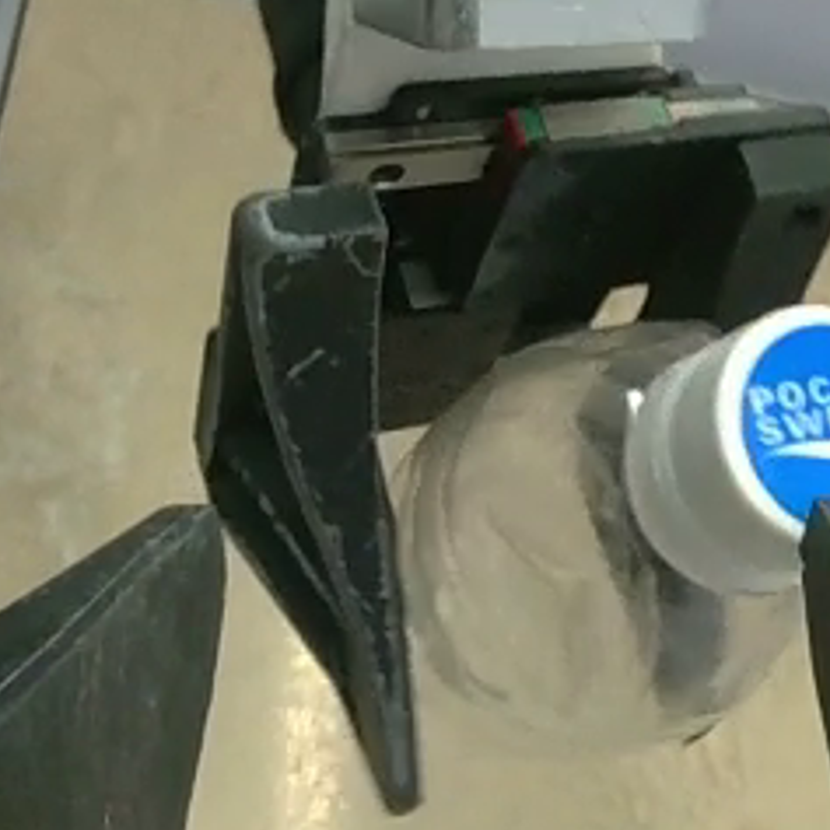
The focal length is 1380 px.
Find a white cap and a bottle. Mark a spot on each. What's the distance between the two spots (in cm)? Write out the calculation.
White cap: pixel (803, 407), depth ~ 15.9 cm
Bottle: pixel (604, 513), depth ~ 19.6 cm
Difference across the image ~ 2.6 cm
Depth difference = 19.6 - 15.9 = 3.7 cm
Distance = sqrt(difference across the image**2 + depth difference**2) = sqrt(2.6**2 + 3.7**2) = 4.5 cm
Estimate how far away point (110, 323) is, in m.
0.615
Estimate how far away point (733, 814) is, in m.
0.570
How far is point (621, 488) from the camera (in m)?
0.192
